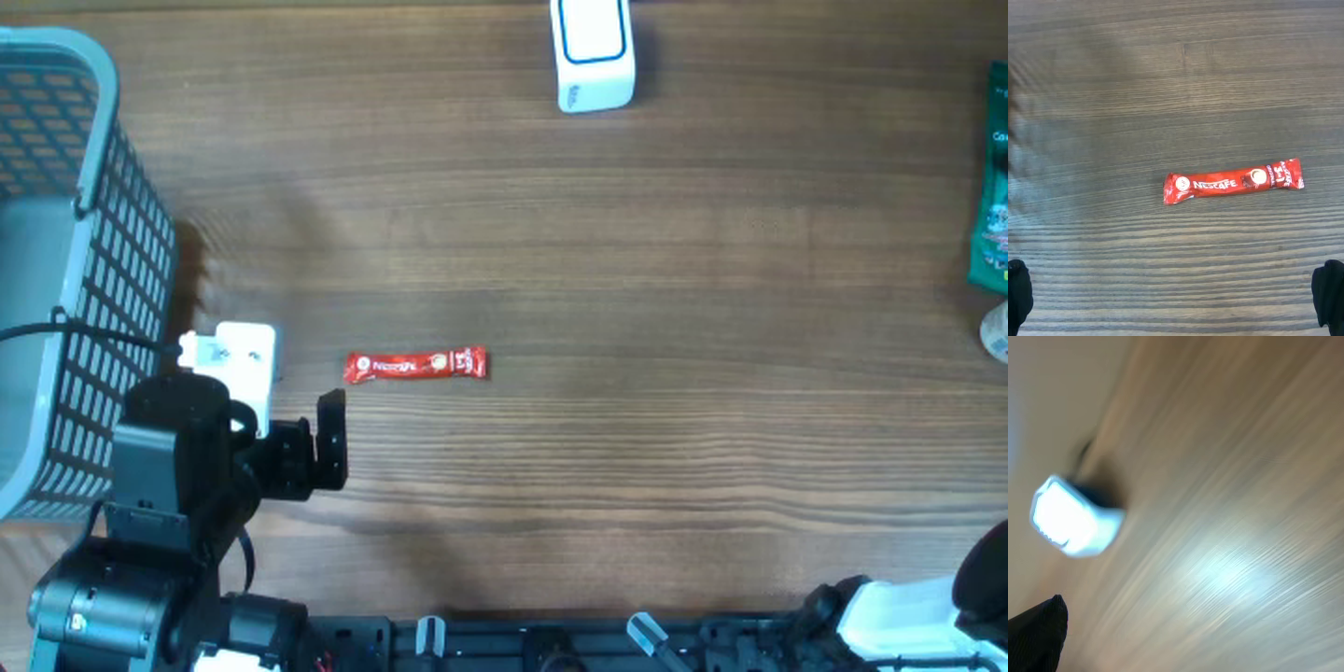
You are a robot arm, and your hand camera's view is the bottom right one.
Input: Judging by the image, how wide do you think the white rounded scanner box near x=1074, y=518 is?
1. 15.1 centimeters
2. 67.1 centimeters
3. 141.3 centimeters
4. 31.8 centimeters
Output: 1
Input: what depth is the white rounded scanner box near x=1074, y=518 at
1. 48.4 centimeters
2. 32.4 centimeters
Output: 1
